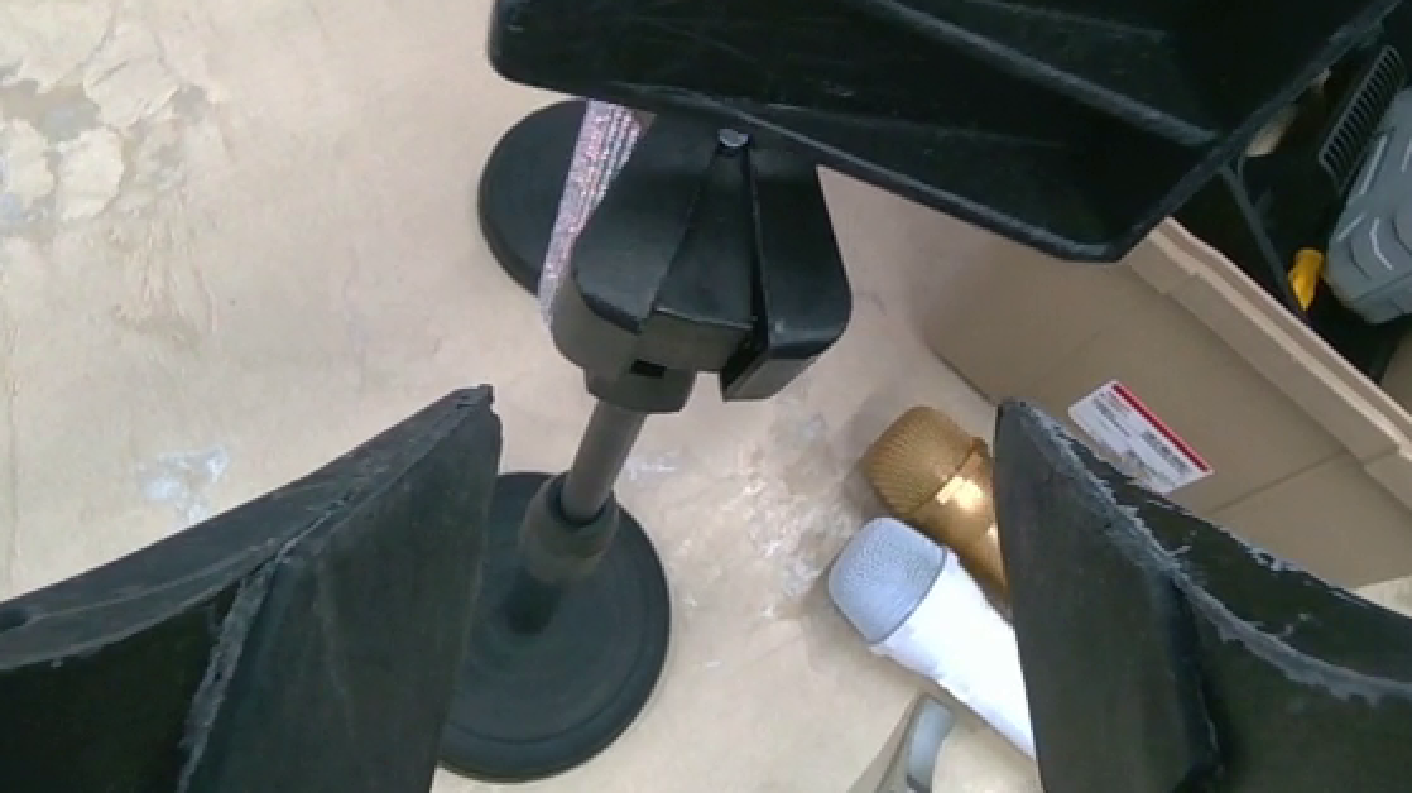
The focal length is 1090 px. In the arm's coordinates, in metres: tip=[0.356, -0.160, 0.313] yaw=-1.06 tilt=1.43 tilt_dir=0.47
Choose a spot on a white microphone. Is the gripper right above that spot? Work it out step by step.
White microphone: pixel (905, 602)
Where the gripper would land: (557, 749)
Error right in the picture ≈ 0.122 m
Error up in the picture ≈ 0.052 m
Picture right, in the arm's axes = (cos(yaw), sin(yaw)) = (cos(-1.06), sin(-1.06)) = (0.489, -0.872)
Picture up, in the arm's axes = (-sin(yaw), cos(yaw)) = (0.872, 0.489)
Move = error right × picture right + error up × picture up = 0.122 × (0.489, -0.872) + 0.052 × (0.872, 0.489) = (0.105, -0.081) m
Goal = tip + move = (0.356, -0.160) + (0.105, -0.081) = (0.461, -0.241) m
Length of the move = √(0.105² + (-0.081)²) = 0.133 m
Lined up (within 0.02 m)? 0.133 ≥ 0.02, so no
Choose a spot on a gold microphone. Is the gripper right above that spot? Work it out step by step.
Gold microphone: pixel (943, 476)
Where the gripper would land: (557, 749)
Error right in the picture ≈ 0.141 m
Error up in the picture ≈ 0.104 m
Picture right, in the arm's axes = (cos(yaw), sin(yaw)) = (cos(-1.06), sin(-1.06)) = (0.489, -0.872)
Picture up, in the arm's axes = (-sin(yaw), cos(yaw)) = (0.872, 0.489)
Move = error right × picture right + error up × picture up = 0.141 × (0.489, -0.872) + 0.104 × (0.872, 0.489) = (0.160, -0.072) m
Goal = tip + move = (0.356, -0.160) + (0.160, -0.072) = (0.516, -0.232) m
Length of the move = √(0.160² + (-0.072)²) = 0.175 m
Lined up (within 0.02 m)? 0.175 ≥ 0.02, so no
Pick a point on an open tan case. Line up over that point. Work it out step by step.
Open tan case: pixel (1337, 390)
Where the gripper would land: (557, 749)
Error right in the picture ≈ 0.230 m
Error up in the picture ≈ 0.095 m
Picture right, in the arm's axes = (cos(yaw), sin(yaw)) = (cos(-1.06), sin(-1.06)) = (0.489, -0.872)
Picture up, in the arm's axes = (-sin(yaw), cos(yaw)) = (0.872, 0.489)
Move = error right × picture right + error up × picture up = 0.230 × (0.489, -0.872) + 0.095 × (0.872, 0.489) = (0.195, -0.154) m
Goal = tip + move = (0.356, -0.160) + (0.195, -0.154) = (0.551, -0.314) m
Length of the move = √(0.195² + (-0.154)²) = 0.248 m
Already lined up (within 0.02 m)? 0.248 ≥ 0.02, so no
